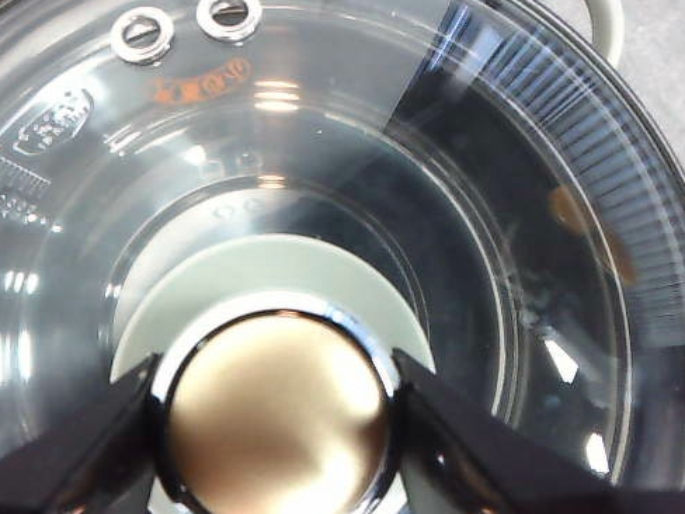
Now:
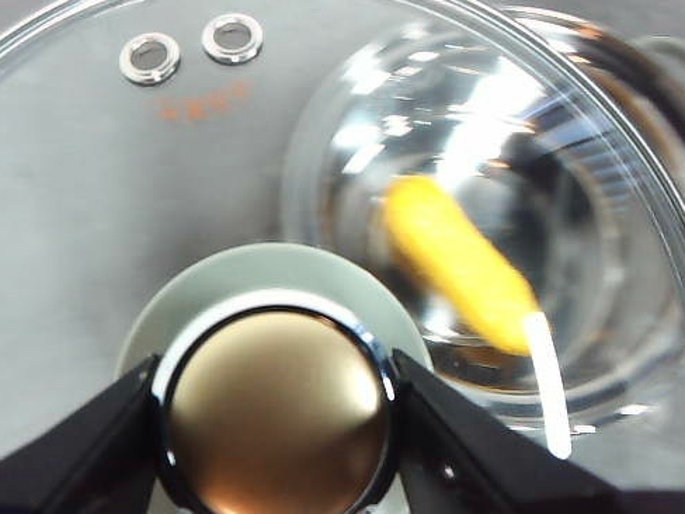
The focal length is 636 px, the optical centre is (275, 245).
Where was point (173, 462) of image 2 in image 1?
moved
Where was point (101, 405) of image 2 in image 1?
on the gripper
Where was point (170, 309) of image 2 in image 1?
moved
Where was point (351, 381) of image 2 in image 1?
moved
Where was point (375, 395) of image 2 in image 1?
moved
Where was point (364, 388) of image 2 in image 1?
moved
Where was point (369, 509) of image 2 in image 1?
moved
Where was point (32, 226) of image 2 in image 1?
out of view
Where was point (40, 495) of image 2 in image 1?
on the gripper
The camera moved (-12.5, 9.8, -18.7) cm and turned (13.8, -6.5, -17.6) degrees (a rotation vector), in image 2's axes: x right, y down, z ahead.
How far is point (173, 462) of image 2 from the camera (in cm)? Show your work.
Same point in image 1: it moved, so can't triangulate
Estimated depth ≈ 11.1 cm
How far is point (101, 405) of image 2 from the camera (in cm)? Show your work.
Same point in image 1: it moves with the camera, so can't triangulate
Estimated depth ≈ 10.5 cm
